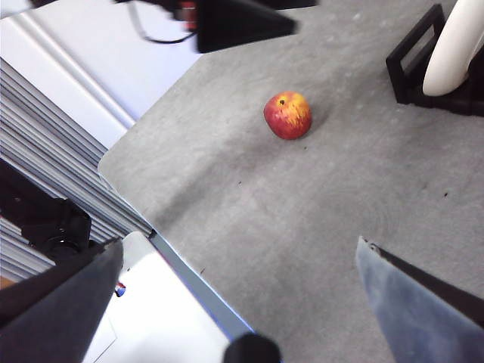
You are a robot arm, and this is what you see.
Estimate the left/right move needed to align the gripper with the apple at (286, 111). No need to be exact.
Right: 6 cm.

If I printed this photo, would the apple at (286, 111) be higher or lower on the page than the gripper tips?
Higher.

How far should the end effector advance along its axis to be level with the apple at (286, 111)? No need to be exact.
Approx. 41 cm.

